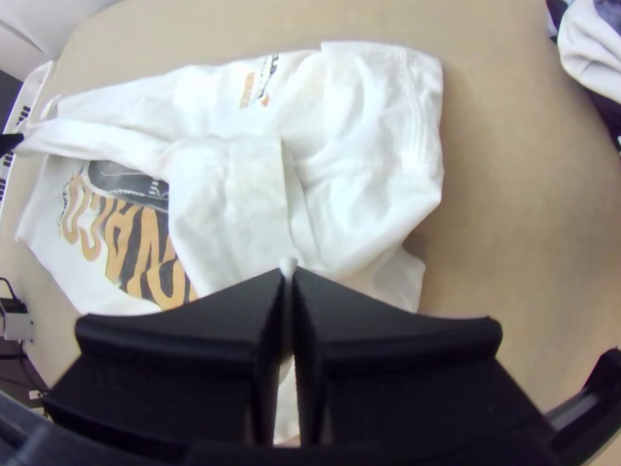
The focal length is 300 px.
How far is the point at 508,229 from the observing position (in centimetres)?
18.6

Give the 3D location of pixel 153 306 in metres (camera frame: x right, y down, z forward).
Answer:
(-0.153, 0.077, 0.264)

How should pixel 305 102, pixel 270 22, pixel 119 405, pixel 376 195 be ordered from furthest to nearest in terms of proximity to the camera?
pixel 270 22 → pixel 305 102 → pixel 376 195 → pixel 119 405

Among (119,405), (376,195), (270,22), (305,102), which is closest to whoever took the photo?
(119,405)

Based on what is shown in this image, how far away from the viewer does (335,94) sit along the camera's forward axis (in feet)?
0.677

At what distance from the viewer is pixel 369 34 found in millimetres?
232

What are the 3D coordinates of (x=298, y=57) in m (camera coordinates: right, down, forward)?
(-0.009, -0.146, 0.220)

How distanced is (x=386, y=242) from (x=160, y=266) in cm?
21.2

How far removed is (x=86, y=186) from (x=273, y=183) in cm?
30.7

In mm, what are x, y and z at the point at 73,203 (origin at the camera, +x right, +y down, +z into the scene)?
(-334, -31, 328)

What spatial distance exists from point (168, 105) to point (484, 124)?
0.962 ft

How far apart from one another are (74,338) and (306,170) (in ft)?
1.273

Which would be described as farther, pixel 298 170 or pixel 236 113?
pixel 236 113

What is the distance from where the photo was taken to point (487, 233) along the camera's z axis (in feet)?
0.626

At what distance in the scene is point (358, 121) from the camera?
0.198m

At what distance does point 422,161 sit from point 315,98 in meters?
0.097

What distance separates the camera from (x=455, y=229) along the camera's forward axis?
0.198 metres

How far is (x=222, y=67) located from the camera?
244 millimetres

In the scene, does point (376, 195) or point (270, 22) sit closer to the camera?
point (376, 195)

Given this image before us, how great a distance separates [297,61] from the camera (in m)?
0.220

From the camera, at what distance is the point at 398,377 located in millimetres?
41

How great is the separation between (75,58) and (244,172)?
598mm

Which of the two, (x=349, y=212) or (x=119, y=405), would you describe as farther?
(x=349, y=212)
